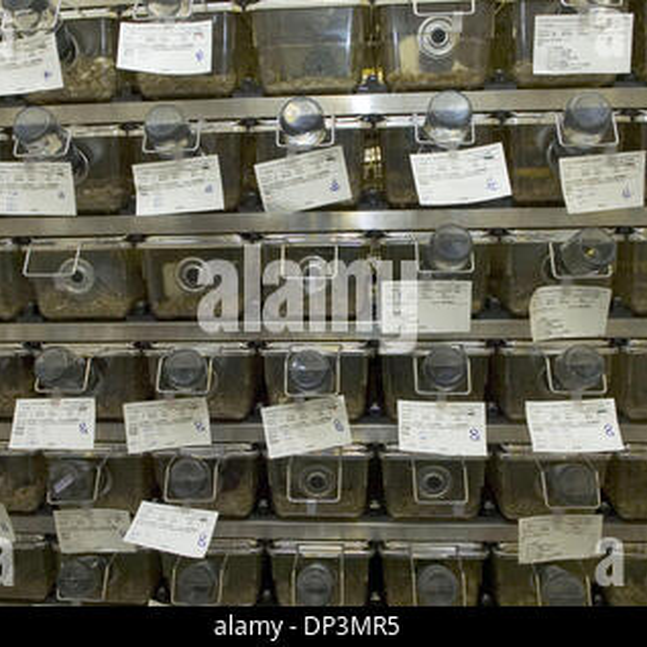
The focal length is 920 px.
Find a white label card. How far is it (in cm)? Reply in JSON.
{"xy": [460, 175], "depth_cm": 122.0}
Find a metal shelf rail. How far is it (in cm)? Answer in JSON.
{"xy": [251, 430], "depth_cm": 133.8}
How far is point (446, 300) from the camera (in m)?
1.266
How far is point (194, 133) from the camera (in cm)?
124.6
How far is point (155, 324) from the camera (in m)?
1.313
